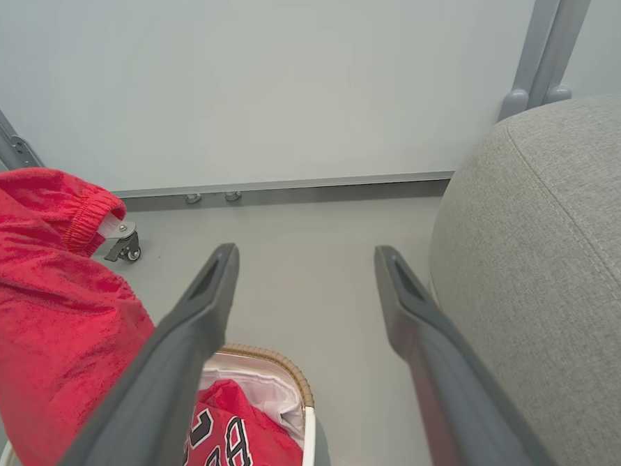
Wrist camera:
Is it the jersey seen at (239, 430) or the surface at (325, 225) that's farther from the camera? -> the surface at (325, 225)
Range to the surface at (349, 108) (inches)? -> 24 inches
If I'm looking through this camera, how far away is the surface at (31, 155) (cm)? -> 68 centimetres
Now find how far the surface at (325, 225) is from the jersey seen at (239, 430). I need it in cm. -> 46 centimetres
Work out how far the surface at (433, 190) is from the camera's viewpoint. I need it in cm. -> 76 centimetres
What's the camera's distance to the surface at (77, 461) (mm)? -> 50 millimetres
